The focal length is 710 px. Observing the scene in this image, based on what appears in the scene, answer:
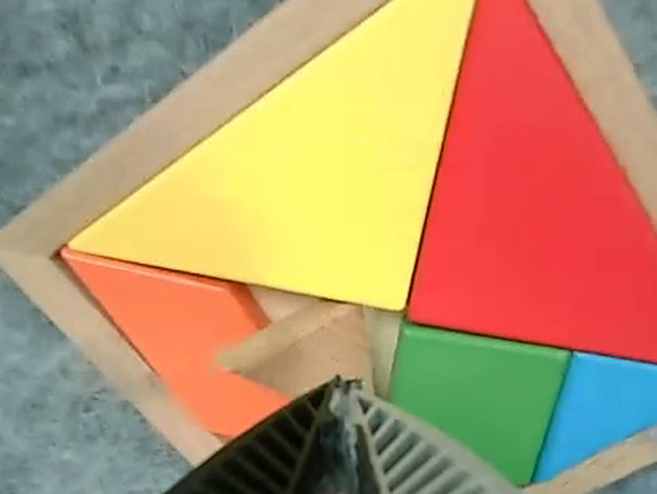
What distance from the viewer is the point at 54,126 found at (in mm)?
146

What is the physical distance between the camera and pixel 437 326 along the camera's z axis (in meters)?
0.144

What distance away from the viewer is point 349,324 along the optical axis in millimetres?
145

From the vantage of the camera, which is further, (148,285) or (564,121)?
(148,285)

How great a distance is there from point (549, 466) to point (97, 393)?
0.342ft

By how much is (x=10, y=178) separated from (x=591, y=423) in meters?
0.131

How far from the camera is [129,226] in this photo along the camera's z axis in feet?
0.468

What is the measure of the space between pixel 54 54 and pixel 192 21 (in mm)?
27

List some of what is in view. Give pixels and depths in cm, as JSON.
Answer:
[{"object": "big red triangle", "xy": [543, 221], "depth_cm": 13.4}, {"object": "small blue triangle", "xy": [622, 402], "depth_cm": 14.6}, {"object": "green square", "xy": [480, 396], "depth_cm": 14.8}, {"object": "big yellow triangle", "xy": [322, 156], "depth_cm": 13.4}]

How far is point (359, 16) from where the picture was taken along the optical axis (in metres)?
0.125

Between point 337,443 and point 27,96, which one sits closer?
point 337,443

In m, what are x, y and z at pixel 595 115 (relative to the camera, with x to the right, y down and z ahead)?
(0.047, -0.023, 0.127)

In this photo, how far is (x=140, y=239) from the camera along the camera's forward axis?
143 millimetres

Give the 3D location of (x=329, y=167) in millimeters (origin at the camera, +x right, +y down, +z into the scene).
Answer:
(0, -15, 134)

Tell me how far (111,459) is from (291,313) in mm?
63

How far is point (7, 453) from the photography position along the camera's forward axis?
17.5 centimetres

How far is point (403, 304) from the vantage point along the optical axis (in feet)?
0.466

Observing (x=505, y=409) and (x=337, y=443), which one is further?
(x=505, y=409)
